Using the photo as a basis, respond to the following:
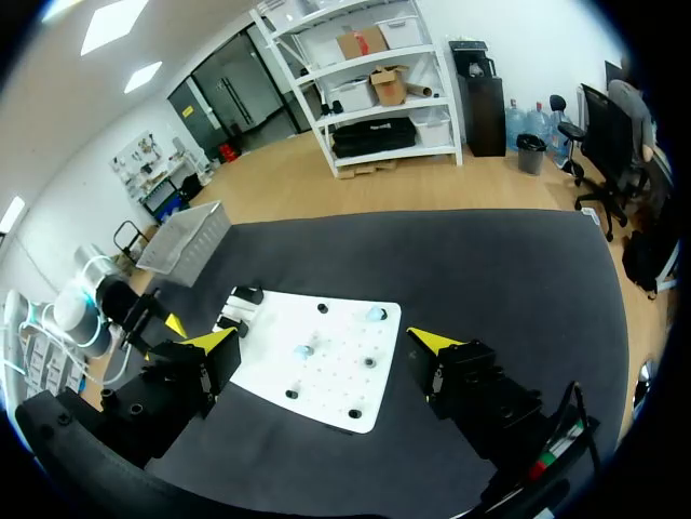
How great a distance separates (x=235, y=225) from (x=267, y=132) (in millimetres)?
3864

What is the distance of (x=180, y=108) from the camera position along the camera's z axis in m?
3.395

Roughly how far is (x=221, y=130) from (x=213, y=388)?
4.897 m

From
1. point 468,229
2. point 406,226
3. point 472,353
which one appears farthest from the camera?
point 406,226

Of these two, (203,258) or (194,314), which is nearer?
(194,314)

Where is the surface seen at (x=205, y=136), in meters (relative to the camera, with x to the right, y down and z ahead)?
(-2.654, -2.458, 3.877)

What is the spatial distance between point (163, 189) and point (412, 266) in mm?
4187

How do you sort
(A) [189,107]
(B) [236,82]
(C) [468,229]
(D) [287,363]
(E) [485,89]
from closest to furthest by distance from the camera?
(D) [287,363]
(C) [468,229]
(E) [485,89]
(B) [236,82]
(A) [189,107]

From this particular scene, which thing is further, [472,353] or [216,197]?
[216,197]

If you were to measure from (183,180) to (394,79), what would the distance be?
14.112 ft

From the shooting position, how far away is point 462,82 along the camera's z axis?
3.942 feet

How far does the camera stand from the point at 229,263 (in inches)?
18.81

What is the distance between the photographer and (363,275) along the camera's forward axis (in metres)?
0.325

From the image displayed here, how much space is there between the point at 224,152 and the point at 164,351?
4890 mm

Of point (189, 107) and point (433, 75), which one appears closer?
point (433, 75)

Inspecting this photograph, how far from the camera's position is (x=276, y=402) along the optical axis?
0.236 m

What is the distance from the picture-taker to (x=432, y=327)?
238 mm

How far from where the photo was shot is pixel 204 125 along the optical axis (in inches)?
144.52

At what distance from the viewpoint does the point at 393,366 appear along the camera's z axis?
22.6 cm

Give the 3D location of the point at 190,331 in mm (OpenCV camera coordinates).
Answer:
(-284, 160, 382)

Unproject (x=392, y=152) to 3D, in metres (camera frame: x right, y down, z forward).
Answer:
(0.516, -0.835, 1.744)

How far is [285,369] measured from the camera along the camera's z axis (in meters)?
0.264

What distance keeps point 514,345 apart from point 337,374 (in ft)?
0.687
